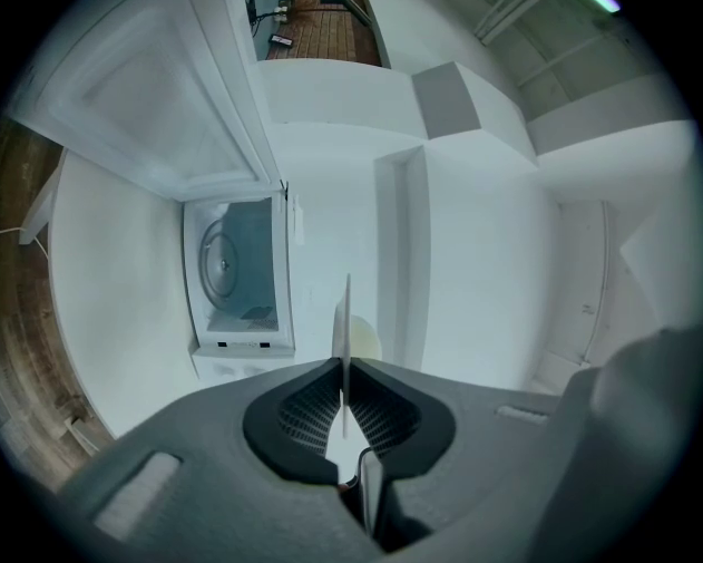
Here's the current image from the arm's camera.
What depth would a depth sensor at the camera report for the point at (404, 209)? About 28 inches.
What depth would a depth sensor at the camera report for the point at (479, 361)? About 30 inches.
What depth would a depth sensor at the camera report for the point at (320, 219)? About 25 inches.
